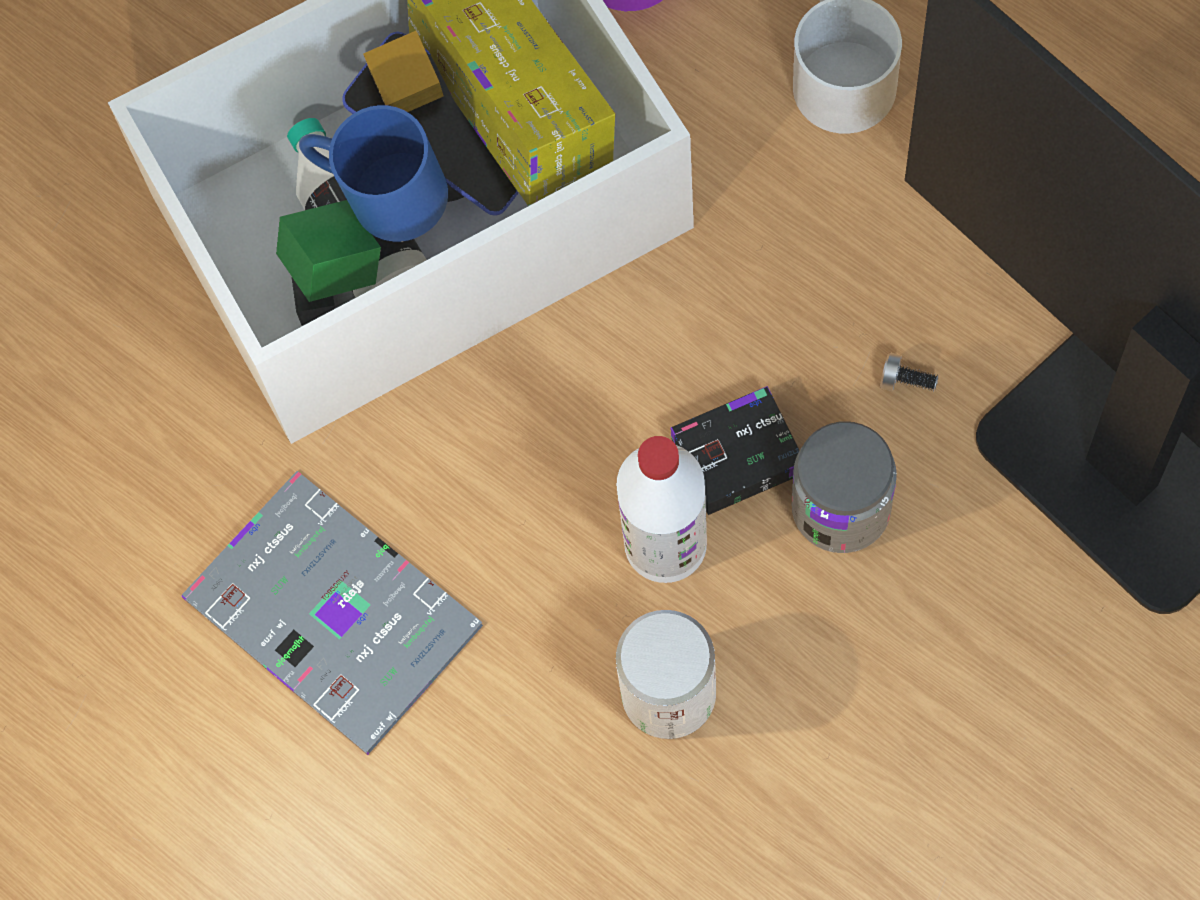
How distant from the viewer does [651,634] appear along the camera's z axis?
6.540 ft

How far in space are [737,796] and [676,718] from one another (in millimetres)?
91

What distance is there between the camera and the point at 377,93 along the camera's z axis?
2152 mm

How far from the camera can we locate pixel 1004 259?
2.045 metres

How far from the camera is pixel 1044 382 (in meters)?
2.154

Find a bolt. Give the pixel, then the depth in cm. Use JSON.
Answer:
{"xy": [904, 375], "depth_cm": 215.2}

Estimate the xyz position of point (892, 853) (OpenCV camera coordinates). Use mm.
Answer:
(223, 308, 2038)

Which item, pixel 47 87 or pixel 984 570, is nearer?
pixel 984 570

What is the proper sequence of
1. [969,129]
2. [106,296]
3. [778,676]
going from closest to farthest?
[969,129]
[778,676]
[106,296]

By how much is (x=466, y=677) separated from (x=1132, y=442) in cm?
54.8

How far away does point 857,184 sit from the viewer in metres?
2.234

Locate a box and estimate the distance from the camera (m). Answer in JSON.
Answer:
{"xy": [518, 90], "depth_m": 2.072}

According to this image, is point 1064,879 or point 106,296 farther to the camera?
point 106,296

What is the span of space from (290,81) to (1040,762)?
819 millimetres

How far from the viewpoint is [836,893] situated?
2030 millimetres

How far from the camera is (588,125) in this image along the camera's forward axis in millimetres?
2056

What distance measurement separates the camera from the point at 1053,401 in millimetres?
2148

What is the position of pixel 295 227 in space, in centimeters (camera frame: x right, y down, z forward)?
(-24.1, -17.6, 211.1)

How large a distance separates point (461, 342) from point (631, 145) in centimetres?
22.5
